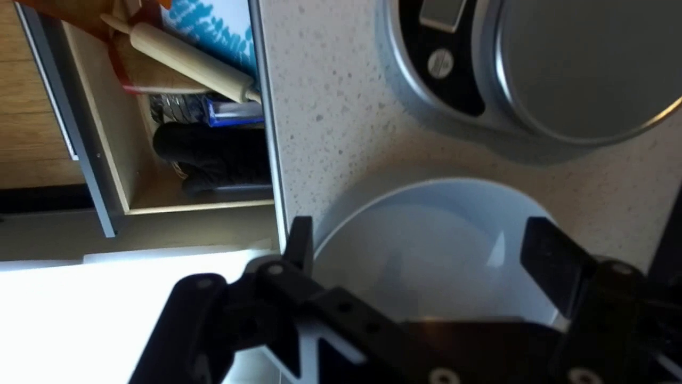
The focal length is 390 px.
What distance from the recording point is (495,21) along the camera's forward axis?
0.215 metres

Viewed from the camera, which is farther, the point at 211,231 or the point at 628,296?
the point at 211,231

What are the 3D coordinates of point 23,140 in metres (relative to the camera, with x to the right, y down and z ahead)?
(-0.921, -0.154, 1.126)

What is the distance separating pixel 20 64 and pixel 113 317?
71.2 centimetres

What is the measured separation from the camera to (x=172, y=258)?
92.3cm

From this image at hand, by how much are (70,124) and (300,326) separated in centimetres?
84.1

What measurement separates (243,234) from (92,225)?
1.476 ft

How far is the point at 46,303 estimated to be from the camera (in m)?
0.926

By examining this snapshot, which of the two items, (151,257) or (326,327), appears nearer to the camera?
(326,327)

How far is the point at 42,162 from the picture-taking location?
116.0cm

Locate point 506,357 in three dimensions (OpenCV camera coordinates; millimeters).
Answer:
(36, 36, 85)

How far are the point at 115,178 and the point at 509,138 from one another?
2.742 feet

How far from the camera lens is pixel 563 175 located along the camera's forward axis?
0.981 ft

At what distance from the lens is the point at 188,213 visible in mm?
1098

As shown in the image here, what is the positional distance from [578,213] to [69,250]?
1.127 metres

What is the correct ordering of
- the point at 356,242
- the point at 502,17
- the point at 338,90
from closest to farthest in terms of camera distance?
the point at 502,17, the point at 338,90, the point at 356,242

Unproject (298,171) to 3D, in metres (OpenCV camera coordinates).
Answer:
(-0.032, -0.016, 0.278)

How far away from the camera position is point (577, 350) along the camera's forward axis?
0.076 m

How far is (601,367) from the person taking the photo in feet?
0.235

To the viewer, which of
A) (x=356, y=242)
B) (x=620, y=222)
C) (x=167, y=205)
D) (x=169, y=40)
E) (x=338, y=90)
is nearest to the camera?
(x=338, y=90)

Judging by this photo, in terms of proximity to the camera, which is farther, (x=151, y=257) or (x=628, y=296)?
(x=151, y=257)

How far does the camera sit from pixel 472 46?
23.1 cm

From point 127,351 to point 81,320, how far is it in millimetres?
132
